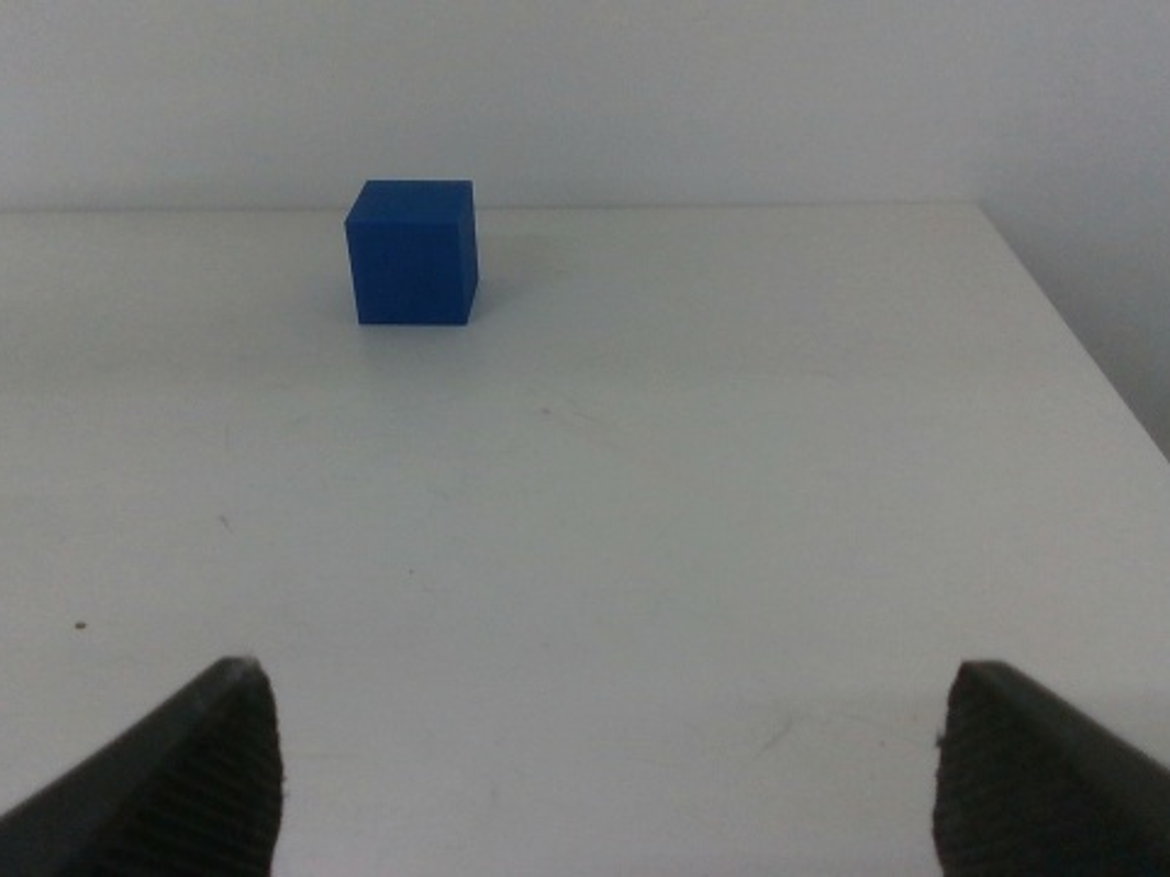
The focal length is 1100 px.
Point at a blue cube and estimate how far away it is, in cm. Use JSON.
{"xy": [410, 222], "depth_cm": 48.7}
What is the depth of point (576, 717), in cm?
31.5
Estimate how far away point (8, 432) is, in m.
0.446
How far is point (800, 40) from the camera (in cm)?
59.0
